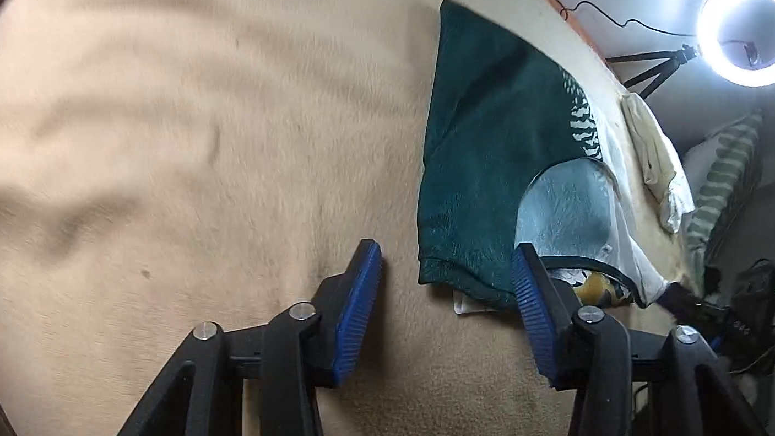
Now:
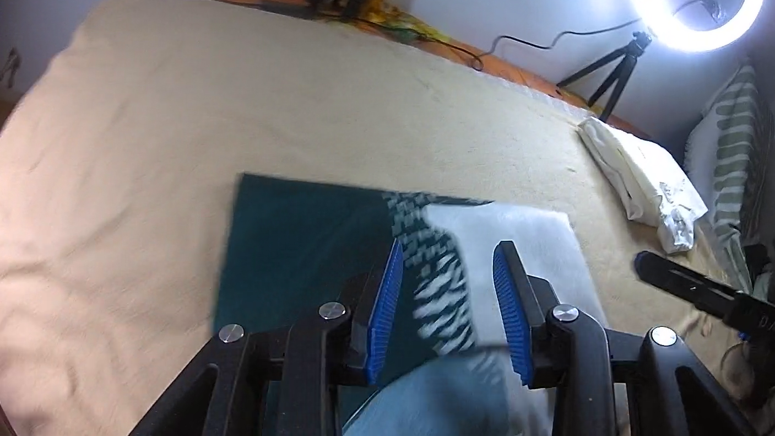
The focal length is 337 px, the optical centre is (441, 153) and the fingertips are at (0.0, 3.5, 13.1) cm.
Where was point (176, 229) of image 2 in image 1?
[388, 23]
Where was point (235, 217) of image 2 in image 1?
[440, 35]
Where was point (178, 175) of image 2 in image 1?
out of view
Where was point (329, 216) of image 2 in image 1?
[513, 58]
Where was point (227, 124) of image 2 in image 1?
out of view
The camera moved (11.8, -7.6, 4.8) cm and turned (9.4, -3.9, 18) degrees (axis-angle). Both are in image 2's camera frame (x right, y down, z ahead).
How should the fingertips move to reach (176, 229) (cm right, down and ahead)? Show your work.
Same point in image 1: (388, 23)
Lens distortion: too large to triangulate
Estimated depth ≈ 14.8 cm
Right of the camera ≈ -15.5 cm
Down from the camera ≈ 4.4 cm
From the fingertips = (right, down, depth) - fingertips = (-15.5, 4.4, 14.8) - (0.0, 3.5, 13.1) = (-15.5, 0.9, 1.7) cm
Would closing now pinch that exact spot? no
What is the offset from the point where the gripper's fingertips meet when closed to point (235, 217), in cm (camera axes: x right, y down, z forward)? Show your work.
Same point in image 1: (440, 35)
Lens distortion: too large to triangulate
Estimated depth ≈ 17.2 cm
Right of the camera ≈ -12.3 cm
Down from the camera ≈ 3.8 cm
From the fingertips = (right, down, depth) - fingertips = (-12.3, 3.8, 17.2) - (0.0, 3.5, 13.1) = (-12.3, 0.3, 4.1) cm
Would closing now pinch that exact spot? no
